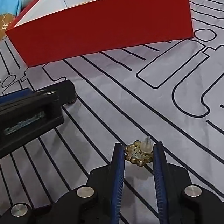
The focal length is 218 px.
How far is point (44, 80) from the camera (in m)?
0.24
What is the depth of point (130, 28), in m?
0.22
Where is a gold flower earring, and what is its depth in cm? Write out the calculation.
Position in the image: (138, 156)
Edges: (134, 141), (145, 164)
Apparent size = sqrt((145 - 134)^2 + (164 - 141)^2) = 25 px
Actual size ≈ 1.6 cm
Distance = focal length * actual size / apparent size = 218 * 1.6 / 25 = 14.0 cm
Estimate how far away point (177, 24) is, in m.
0.22
